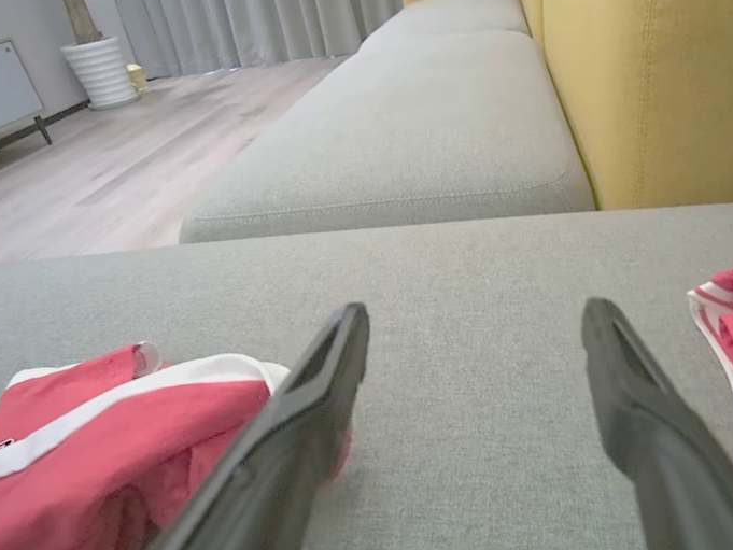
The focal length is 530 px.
The range from the camera to the spot at pixel (642, 99) is 50.7 centimeters.
The garment at pixel (47, 470) sits 25.0 centimeters from the camera.
The estimated depth of the spot at pixel (163, 336) from the camera is 41.5 centimeters.
